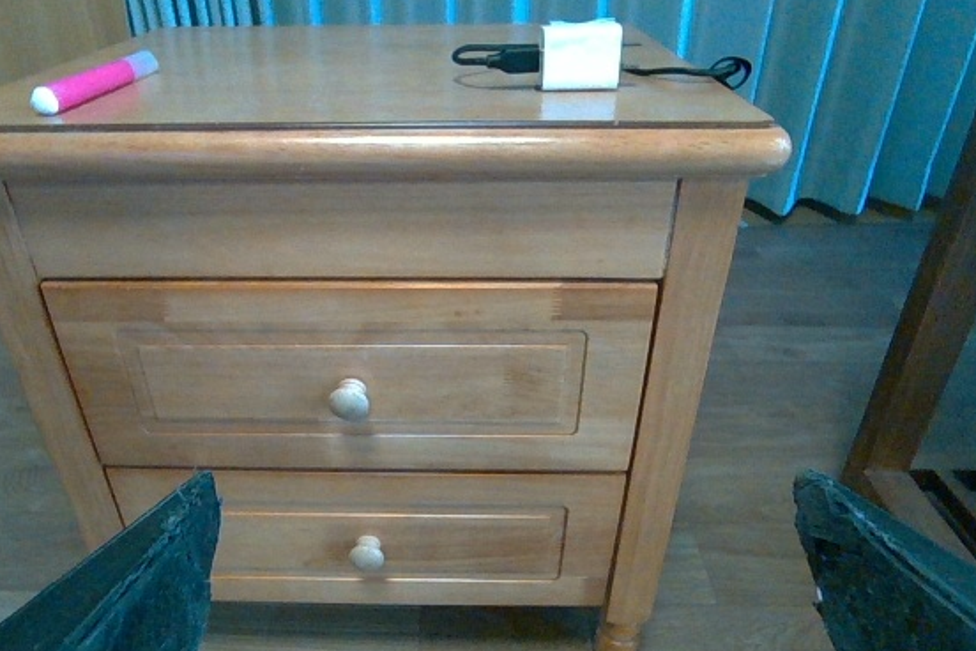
(1) Quick one: is the round knob at (347, 398) leftward of the tool tip? Write 1 for yes and 0 for no.
Solution: 1
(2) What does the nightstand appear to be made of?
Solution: Wood
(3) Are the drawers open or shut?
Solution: Both are shut
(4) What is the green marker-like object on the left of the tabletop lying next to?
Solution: That object is pink, not green, and nothing is right beside it
